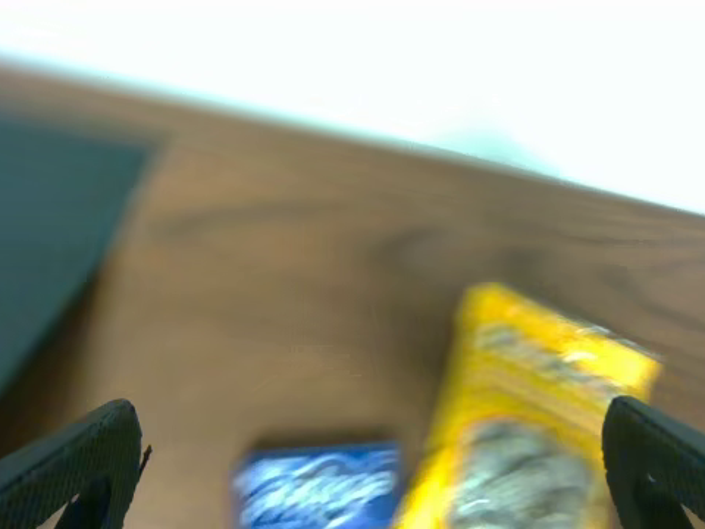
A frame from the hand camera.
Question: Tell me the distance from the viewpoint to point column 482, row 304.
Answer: 30.1 cm.

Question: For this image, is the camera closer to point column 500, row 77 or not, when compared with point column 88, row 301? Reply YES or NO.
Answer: NO.

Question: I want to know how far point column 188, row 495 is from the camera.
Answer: 23.6 cm.

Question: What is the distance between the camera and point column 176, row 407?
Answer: 25.1 cm.

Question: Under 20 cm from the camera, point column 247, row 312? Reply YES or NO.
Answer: NO.

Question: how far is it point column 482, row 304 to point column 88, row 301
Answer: 23.0 cm.

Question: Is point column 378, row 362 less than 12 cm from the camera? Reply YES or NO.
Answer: NO.

